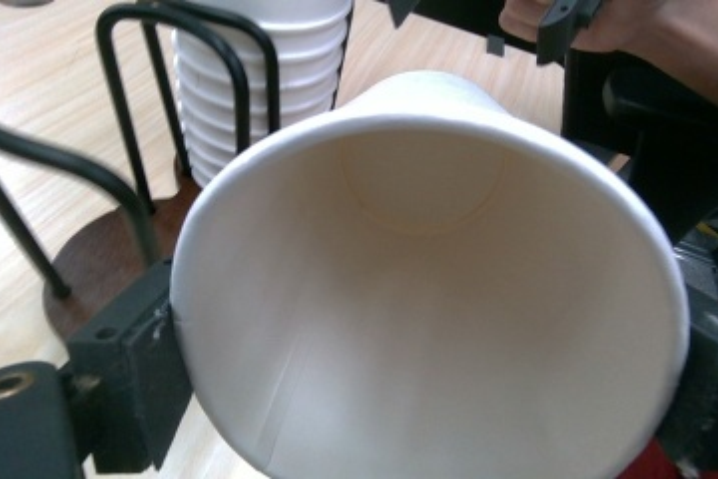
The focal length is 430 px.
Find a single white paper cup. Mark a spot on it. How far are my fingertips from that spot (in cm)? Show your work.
Where the fingertips would meet: at (390, 268), depth ≈ 11.4 cm
Single white paper cup: at (429, 300), depth ≈ 12.5 cm
Forward = object depth − fingertip depth = 12.5 − 11.4 = 1.1 cm
Right of the fingertips ≈ 1.2 cm
Down from the fingertips ≈ 1.0 cm
Straight-line distance = √(forward² + right² + down²) = √(1.1² + 1.2² + 1.0²) = 1.9 cm
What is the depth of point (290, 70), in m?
0.203
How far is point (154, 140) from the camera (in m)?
0.307
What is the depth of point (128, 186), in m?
0.120
